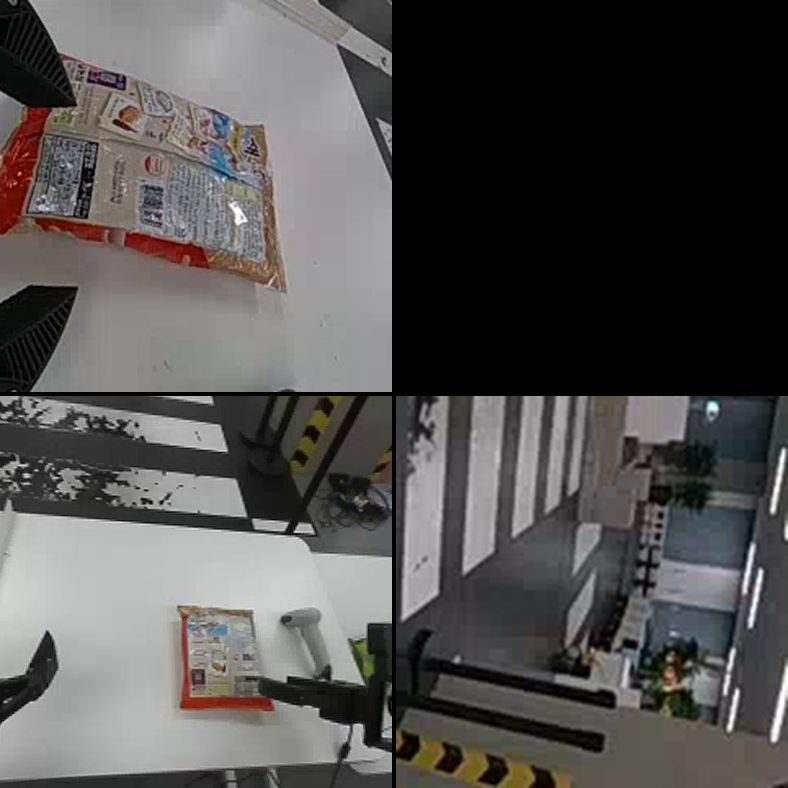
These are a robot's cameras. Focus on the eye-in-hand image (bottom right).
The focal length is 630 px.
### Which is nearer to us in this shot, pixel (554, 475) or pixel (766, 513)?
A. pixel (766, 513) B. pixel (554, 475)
B

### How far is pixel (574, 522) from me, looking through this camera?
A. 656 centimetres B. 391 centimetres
A

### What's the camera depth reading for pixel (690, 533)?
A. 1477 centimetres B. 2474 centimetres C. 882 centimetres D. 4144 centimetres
A

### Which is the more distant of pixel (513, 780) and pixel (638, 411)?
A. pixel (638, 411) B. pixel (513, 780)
A

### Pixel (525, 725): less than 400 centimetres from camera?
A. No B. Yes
B

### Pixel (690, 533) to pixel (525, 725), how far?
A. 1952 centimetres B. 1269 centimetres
B

